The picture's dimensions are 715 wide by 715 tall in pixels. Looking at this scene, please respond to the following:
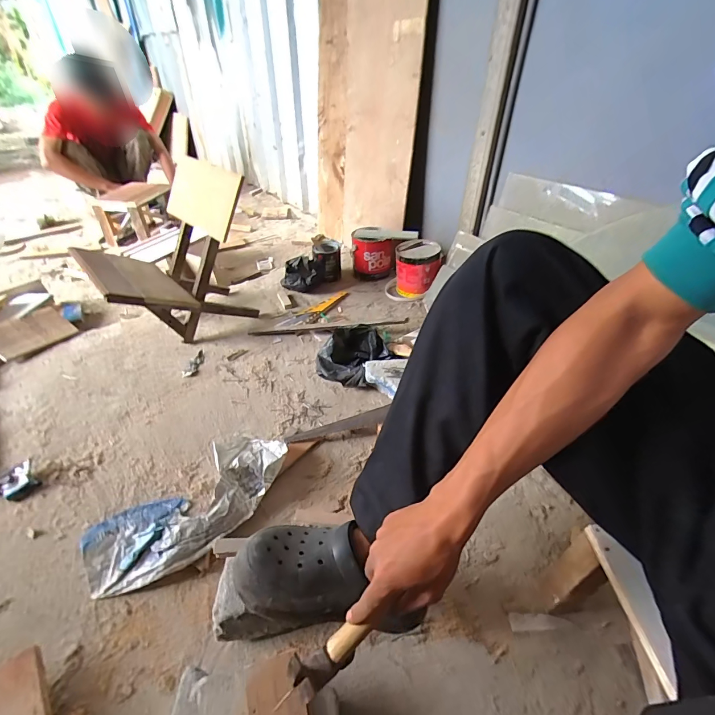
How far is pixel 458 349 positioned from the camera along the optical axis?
42.0cm

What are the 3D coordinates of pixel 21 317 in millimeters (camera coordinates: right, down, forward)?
(-1035, -122, 1136)

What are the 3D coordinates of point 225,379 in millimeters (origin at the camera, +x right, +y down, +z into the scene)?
(-360, 60, 1004)

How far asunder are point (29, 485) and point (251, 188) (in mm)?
2166

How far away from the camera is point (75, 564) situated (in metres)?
0.638

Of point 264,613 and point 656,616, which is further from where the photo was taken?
point 264,613

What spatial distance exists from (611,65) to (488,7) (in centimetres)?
42.0

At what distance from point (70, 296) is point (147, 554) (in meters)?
1.288

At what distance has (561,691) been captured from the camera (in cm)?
50.3

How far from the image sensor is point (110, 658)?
1.771ft

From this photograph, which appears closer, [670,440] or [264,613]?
[670,440]

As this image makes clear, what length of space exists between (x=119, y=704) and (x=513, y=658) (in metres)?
0.550

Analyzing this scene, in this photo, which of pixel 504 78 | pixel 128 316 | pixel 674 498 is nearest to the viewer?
pixel 674 498

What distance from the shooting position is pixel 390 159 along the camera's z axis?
1.394 m

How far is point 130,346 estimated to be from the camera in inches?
42.85

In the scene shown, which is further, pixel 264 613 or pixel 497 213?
pixel 497 213

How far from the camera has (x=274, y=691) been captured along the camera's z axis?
1.477ft

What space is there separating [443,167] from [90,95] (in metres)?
1.540

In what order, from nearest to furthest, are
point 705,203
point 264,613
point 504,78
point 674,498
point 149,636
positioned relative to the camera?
point 705,203 < point 674,498 < point 264,613 < point 149,636 < point 504,78

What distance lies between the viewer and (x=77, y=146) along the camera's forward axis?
1686mm

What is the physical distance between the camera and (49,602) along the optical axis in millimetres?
598

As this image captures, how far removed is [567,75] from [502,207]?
342 mm

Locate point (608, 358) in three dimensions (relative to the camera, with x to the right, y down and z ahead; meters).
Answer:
(0.207, 0.001, 0.304)
